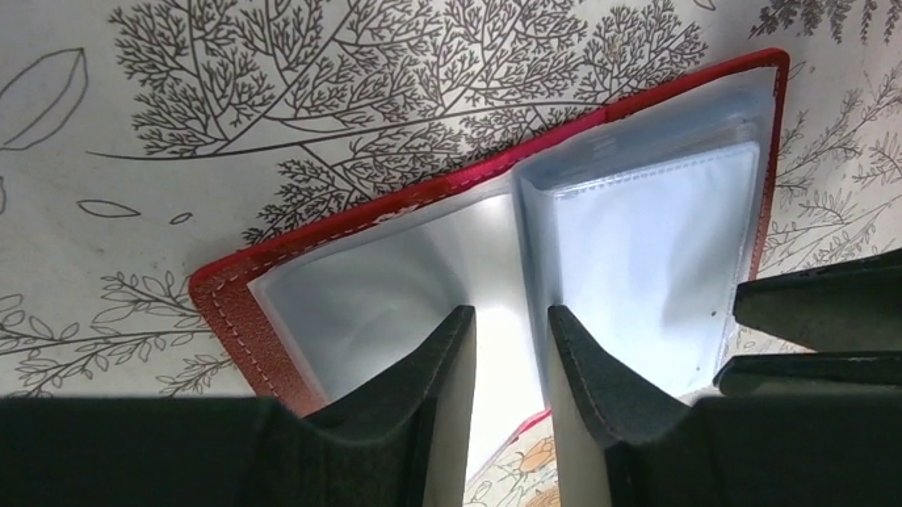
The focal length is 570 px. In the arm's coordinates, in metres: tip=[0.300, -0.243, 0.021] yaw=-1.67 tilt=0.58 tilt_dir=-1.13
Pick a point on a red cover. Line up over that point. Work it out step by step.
Red cover: at (226, 304)
Where the gripper would land: (501, 295)
Offset right in the image ≈ -0.063 m
Offset up in the image ≈ 0.022 m
Image right, in the arm's axes = (cos(yaw), sin(yaw)) = (cos(-1.67), sin(-1.67)) = (-0.099, -0.995)
Image up, in the arm's axes = (-sin(yaw), cos(yaw)) = (0.995, -0.099)
Move = offset right · image right + offset up · image up = -0.063 · (-0.099, -0.995) + 0.022 · (0.995, -0.099) = (0.028, 0.061) m
Target = tip + move = (0.300, -0.243) + (0.028, 0.061) = (0.328, -0.182) m
Distance to move = √(0.028² + 0.061²) = 0.067 m
Lined up to begin with (within 0.02 m)? 0.067 ≥ 0.02, so no
